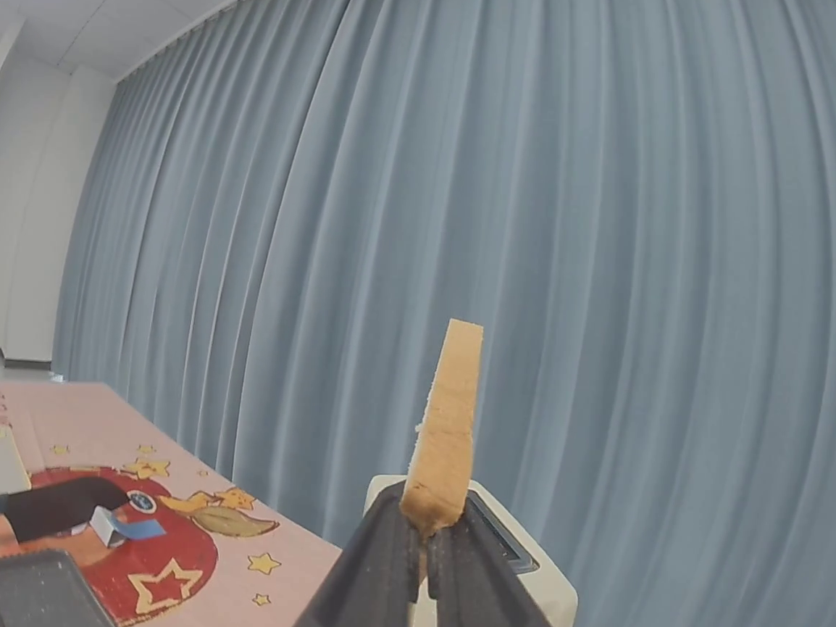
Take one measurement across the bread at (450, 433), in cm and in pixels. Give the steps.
Physical span ~ 1.3 cm
Edge pixels: (419, 426), (472, 438)
Apparent span = sqrt((472 - 419)**2 + (438 - 426)**2) = 54 px
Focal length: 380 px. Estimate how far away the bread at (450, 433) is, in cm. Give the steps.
Depth = focal length * physical span / apparent span = 380 * 1.3 / 54 = 9.1 cm
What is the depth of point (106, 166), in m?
2.391
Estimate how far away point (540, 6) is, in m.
0.942
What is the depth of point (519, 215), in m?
0.899
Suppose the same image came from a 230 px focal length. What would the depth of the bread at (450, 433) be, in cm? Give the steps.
Depth = focal length * physical span / apparent span = 230 * 1.3 / 54 = 5.5 cm
